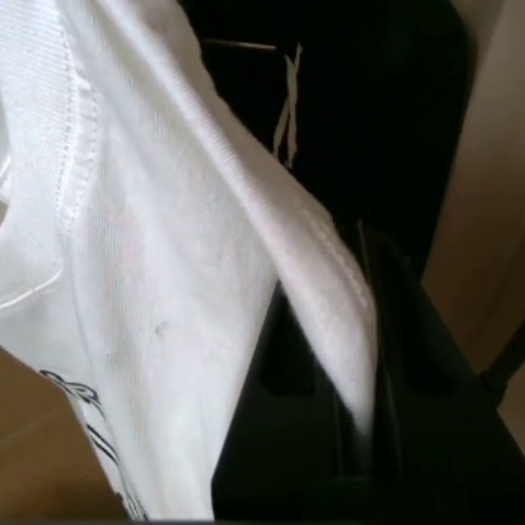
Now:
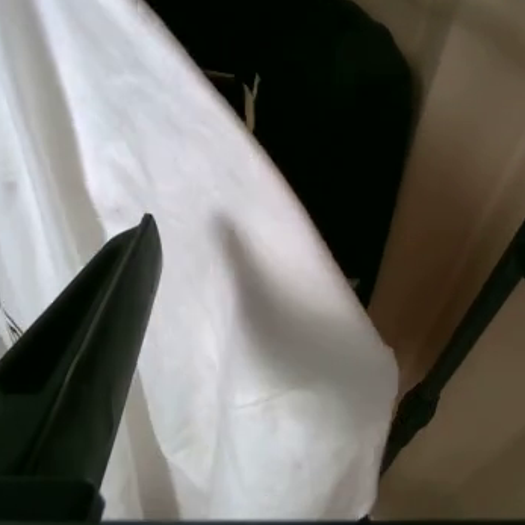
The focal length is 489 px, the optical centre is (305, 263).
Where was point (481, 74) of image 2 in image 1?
out of view
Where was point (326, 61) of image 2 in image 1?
[374, 25]
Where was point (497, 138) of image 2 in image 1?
out of view
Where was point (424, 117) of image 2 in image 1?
[479, 80]
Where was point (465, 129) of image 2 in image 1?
out of view
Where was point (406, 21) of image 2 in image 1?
out of view
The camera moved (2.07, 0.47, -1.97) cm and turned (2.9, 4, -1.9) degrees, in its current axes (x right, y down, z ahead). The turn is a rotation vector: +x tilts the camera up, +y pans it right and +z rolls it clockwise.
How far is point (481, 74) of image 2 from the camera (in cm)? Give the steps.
In image 1: out of view, so can't triangulate
Depth ≈ 51.5 cm
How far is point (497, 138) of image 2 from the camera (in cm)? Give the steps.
In image 1: out of view, so can't triangulate
Depth ≈ 53.7 cm
